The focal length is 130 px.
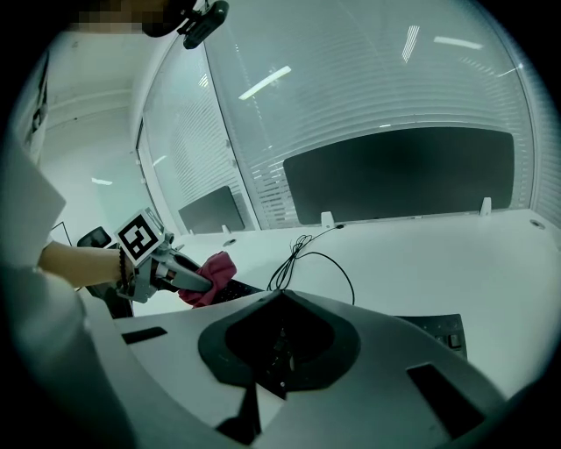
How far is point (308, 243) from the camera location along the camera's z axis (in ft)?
1.267

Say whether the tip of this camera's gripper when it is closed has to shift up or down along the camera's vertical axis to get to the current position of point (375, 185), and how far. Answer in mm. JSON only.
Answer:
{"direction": "up", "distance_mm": 161}

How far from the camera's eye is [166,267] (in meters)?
0.172

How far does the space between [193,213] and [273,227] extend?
0.671 meters

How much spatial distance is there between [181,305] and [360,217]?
0.569 meters

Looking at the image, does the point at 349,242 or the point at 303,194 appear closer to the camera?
the point at 349,242

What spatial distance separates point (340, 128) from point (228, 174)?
504 mm

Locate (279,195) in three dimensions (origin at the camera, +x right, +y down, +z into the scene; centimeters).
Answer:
(-1.4, -11.4, 52.0)

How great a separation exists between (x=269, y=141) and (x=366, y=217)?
42.5cm

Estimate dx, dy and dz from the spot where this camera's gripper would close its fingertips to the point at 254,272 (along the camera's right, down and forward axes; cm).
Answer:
(-6.7, 7.3, 22.8)

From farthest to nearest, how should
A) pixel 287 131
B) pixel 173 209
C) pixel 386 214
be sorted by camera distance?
pixel 173 209
pixel 287 131
pixel 386 214

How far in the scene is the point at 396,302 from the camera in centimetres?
14.2

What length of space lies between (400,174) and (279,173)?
390 mm

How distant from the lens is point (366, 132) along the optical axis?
0.295m

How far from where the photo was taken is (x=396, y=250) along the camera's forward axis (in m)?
0.232

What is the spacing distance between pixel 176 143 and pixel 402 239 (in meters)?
1.280

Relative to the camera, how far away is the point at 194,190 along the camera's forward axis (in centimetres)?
78.9

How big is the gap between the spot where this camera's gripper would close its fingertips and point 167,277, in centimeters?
20.5

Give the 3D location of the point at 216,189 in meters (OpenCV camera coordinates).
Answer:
(-0.336, -0.178, 0.624)

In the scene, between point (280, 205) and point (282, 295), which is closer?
point (282, 295)

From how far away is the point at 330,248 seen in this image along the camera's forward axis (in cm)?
32.7

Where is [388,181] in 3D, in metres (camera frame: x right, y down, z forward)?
(0.286, -0.117, 0.291)

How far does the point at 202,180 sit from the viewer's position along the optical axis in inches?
27.38

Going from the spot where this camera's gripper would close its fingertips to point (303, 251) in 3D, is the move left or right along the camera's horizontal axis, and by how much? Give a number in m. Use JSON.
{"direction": "right", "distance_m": 0.065}

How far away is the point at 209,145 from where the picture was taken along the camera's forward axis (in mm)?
563

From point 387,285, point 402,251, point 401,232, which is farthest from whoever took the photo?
point 401,232
